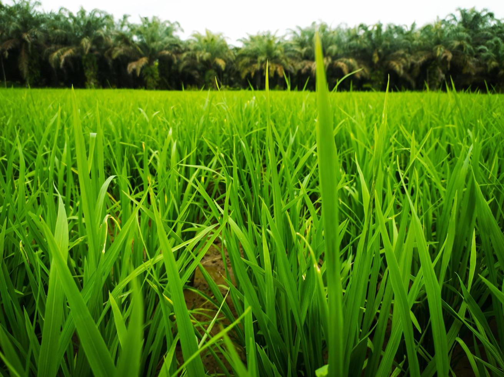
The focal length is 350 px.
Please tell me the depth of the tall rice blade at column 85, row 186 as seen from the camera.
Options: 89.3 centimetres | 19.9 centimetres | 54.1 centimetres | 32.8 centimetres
54.1 centimetres

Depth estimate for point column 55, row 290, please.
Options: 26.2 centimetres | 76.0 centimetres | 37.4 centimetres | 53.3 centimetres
53.3 centimetres

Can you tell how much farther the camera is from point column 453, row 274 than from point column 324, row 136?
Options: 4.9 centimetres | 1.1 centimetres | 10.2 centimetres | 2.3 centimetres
10.2 centimetres

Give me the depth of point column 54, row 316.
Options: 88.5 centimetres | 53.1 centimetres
53.1 centimetres

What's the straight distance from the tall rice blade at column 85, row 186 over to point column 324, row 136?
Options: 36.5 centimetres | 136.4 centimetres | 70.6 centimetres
36.5 centimetres

